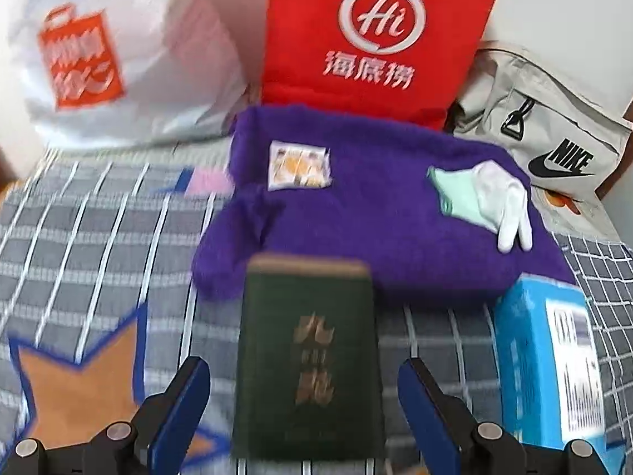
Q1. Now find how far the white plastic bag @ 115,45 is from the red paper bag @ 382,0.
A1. 9.6 inches

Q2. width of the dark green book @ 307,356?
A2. 3.0 inches

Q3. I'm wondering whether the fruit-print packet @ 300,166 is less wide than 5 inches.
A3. Yes

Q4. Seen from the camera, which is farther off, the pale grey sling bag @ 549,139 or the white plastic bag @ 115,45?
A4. The pale grey sling bag

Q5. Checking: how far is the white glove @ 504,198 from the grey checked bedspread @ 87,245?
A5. 16.0 inches

